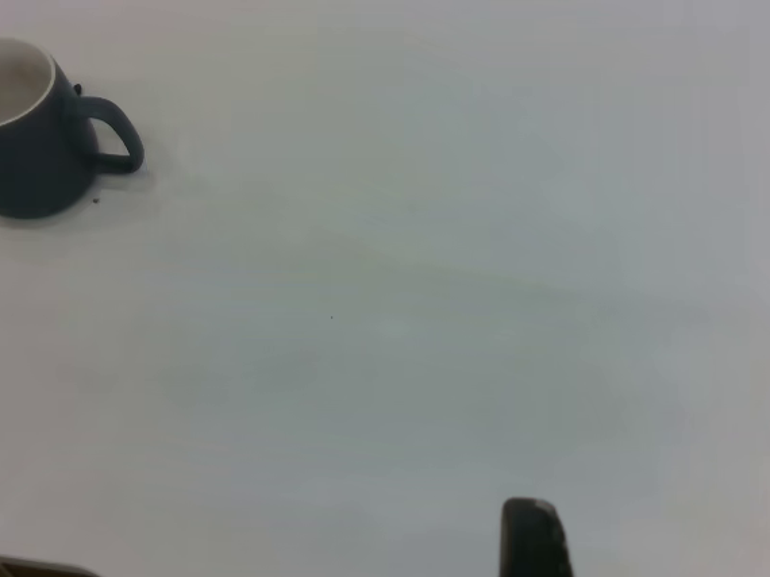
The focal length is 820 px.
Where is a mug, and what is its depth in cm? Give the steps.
Position in the image: (35, 158)
Edge pixels: (58, 66), (58, 211)
Apparent size = 211 - 66 = 145 px
Physical size ≈ 9.7 cm
Depth = focal length · physical size / apparent size = 820 · 9.7 / 145 = 54.9 cm
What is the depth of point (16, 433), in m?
0.49
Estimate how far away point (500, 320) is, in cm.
53.2
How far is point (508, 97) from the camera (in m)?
0.63
